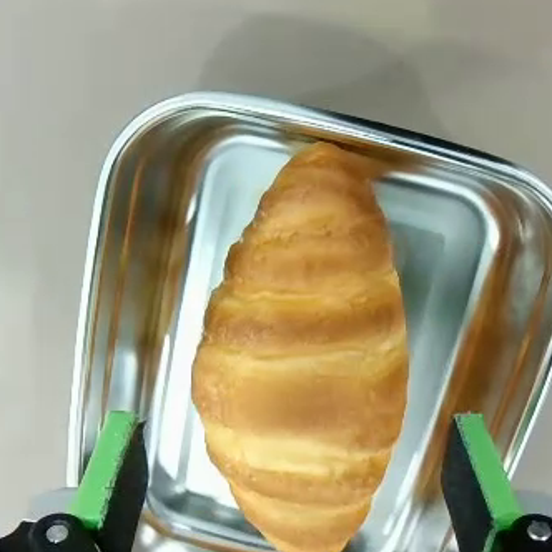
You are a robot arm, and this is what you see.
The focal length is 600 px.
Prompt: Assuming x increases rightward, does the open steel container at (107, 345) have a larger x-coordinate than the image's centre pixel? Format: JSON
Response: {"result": "no"}

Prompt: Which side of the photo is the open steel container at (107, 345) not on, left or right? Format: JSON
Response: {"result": "right"}

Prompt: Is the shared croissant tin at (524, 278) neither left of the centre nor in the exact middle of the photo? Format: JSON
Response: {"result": "yes"}

